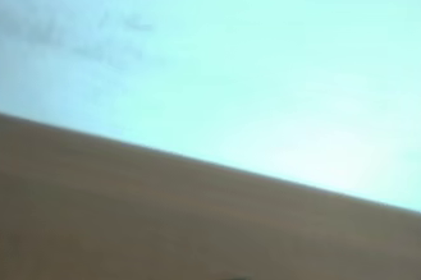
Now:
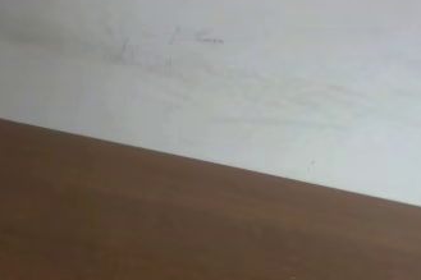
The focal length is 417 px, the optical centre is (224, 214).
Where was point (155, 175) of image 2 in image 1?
[84, 160]
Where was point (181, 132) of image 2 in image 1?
[111, 115]
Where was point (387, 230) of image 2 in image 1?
[302, 218]
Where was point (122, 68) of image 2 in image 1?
[49, 48]
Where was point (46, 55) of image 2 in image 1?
out of view
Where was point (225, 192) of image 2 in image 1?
[154, 179]
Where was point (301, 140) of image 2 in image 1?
[229, 128]
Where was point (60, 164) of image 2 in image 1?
out of view
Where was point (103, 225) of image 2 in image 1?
[28, 215]
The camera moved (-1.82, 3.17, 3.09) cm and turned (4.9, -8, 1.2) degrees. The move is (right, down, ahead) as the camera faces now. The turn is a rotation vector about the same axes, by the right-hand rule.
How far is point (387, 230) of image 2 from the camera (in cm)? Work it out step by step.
Same point in image 1: (302, 218)
Lens distortion: small
Corrected for the turn = (302, 218) rotated by (-4.9, 8, -1.2) degrees = (365, 252)
Parallax in x = 365 - 387 = -22 px
Pixels from centre = 365 - 224 = 141 px
Depth = (focal length · move right - pixels from centre · move ahead) / parallax = (417 · (-1.82) - 141 · 3.09) / (-22) = (-758.94 - 435.69) / (-22) = -1194.63 / (-22) = 54.3 cm
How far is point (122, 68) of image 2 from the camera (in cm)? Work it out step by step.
Same point in image 1: (49, 48)
Lens distortion: small
Corrected for the turn = (49, 48) rotated by (-4.9, 8, -1.2) degrees = (115, 97)
Parallax in y = 97 - 68 = 29 px
Pixels from centre = 97 - 214 = -117 px
Depth = (focal length · move down - pixels from centre · move ahead) / parallax = (417 · 3.17 - (-117) · 3.09) / 29 = (1321.89 - (-361.53)) / 29 = 1683.42 / 29 = 58.0 cm
